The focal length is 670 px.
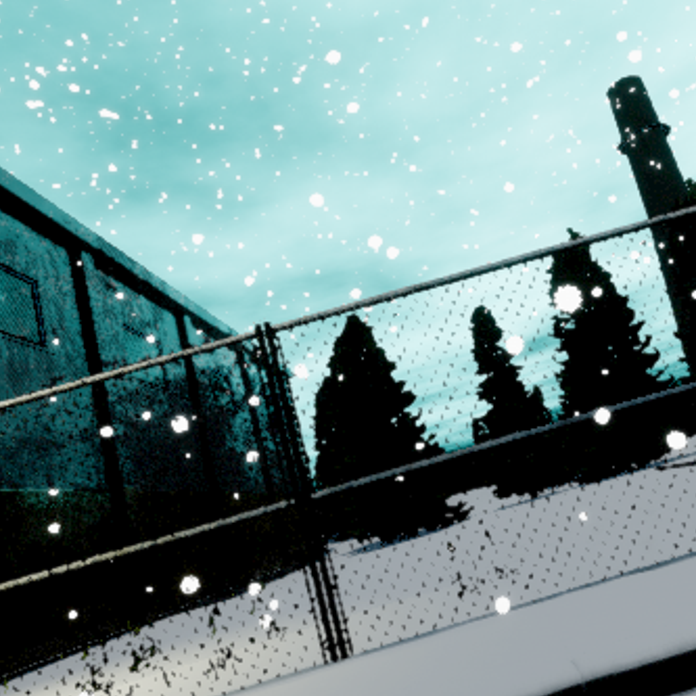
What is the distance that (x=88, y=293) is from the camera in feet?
96.6

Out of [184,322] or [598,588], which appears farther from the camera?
[184,322]

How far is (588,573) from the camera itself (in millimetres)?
5939

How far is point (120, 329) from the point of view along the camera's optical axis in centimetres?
3247

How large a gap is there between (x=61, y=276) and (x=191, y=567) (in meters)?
13.8

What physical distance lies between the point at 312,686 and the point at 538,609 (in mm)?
1799

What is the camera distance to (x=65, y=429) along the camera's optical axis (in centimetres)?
2582

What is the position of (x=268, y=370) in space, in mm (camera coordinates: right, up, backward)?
(-654, -223, -6317)

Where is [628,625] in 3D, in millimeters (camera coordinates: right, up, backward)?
(1697, -1683, -3762)

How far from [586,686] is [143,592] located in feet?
84.9

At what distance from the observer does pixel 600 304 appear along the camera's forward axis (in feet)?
118

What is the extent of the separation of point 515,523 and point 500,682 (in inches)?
675

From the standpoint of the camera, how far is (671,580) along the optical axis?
4.53 m

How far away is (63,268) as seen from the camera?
29.2 meters

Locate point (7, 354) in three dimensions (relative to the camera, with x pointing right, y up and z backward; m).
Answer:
(-10.61, -0.26, -23.94)

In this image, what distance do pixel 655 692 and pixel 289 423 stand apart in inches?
151

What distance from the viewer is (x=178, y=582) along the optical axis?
3052cm

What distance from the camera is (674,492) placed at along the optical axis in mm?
13612

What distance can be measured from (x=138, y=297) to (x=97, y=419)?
914 centimetres
